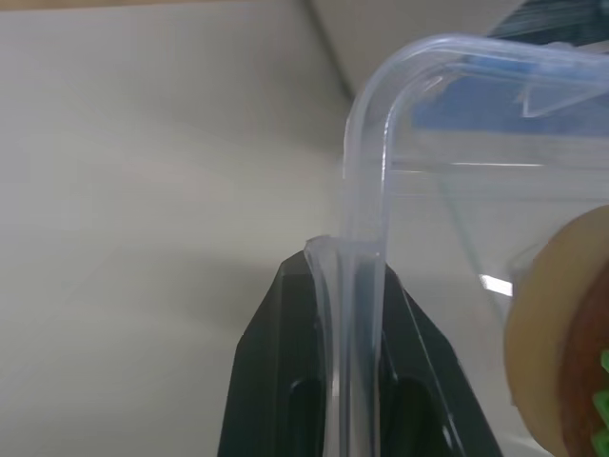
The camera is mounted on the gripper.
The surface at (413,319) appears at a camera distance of 70 millimeters.
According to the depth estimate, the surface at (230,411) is 58 millimeters from the camera.
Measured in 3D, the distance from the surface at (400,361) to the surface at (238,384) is 27 millimeters.
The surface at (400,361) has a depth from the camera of 62 millimeters.
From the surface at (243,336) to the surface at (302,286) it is 15 millimeters.
